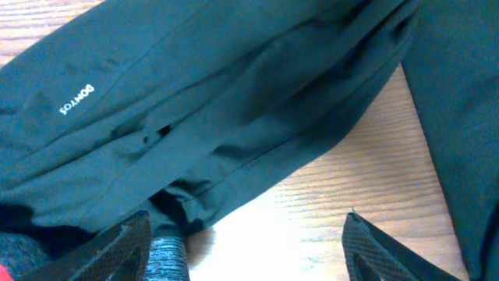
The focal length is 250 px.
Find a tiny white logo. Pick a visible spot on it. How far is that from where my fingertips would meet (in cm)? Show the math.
Where the fingertips would meet: at (246, 232), depth ~ 9.5 cm
Tiny white logo: at (89, 89), depth ~ 23.9 cm
Ahead = object depth - fingertip depth = 23.9 - 9.5 = 14.4 cm
Right of the fingertips ~ -15.0 cm
Down from the fingertips ~ -8.2 cm
Total distance = sqrt(ahead**2 + right**2 + down**2) = sqrt(14.4**2 + (-15.0)**2 + (-8.2)**2) = 22.4 cm
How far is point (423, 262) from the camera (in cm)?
6.1
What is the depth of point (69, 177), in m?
0.231
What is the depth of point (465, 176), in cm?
21.0
